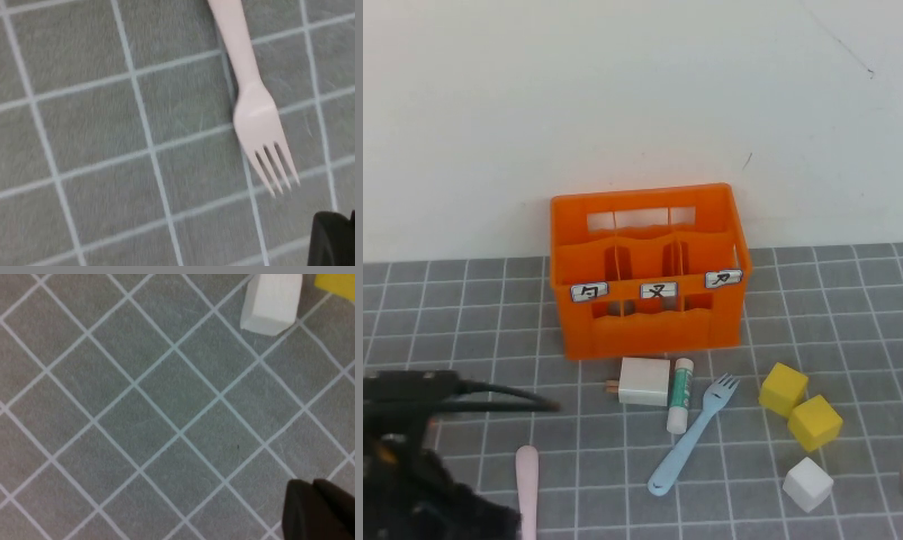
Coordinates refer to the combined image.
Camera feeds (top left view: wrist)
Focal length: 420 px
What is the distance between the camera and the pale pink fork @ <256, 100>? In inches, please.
About 8.8 inches from the camera.
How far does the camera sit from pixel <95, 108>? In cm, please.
It's 21.2 centimeters away.
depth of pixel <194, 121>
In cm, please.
Pixel <194, 121> sits about 22.6 centimeters away.
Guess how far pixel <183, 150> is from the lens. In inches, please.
About 8.9 inches from the camera.
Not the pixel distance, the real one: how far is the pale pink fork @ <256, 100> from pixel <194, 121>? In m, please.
Best guess: 0.035 meters.
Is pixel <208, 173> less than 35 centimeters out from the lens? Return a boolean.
True
